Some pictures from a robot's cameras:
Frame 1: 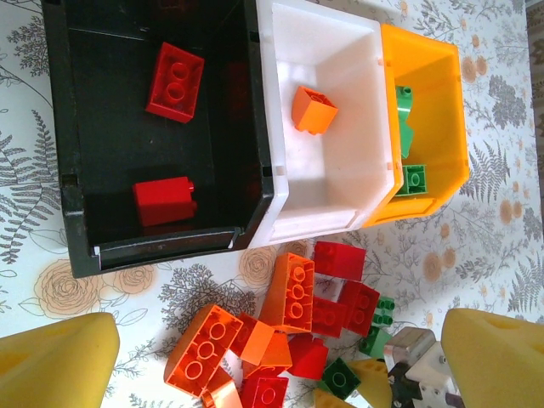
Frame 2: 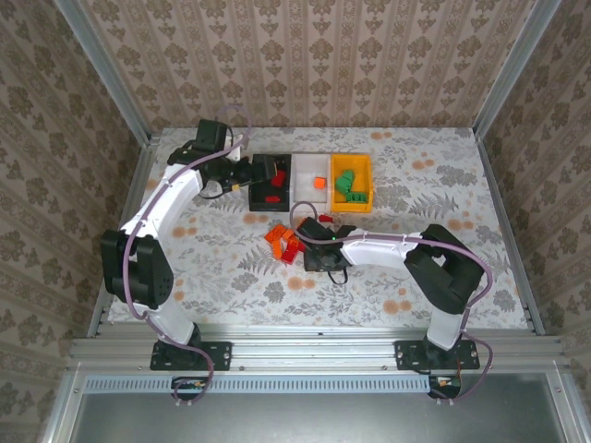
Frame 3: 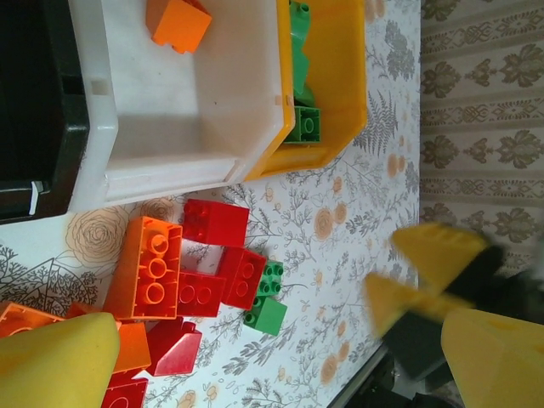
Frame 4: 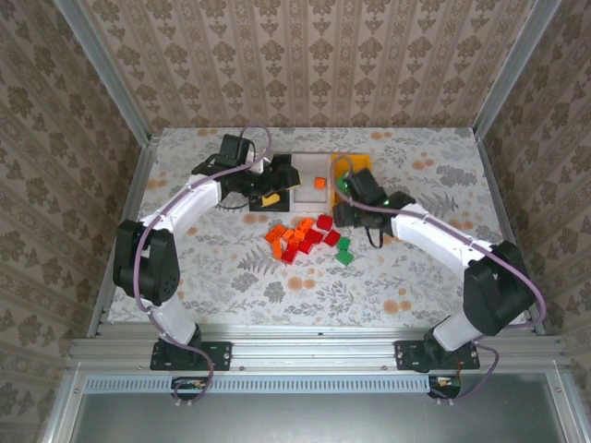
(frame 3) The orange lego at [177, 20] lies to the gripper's left.
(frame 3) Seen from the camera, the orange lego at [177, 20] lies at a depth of 8.4 inches.
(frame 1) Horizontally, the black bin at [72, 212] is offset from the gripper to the left.
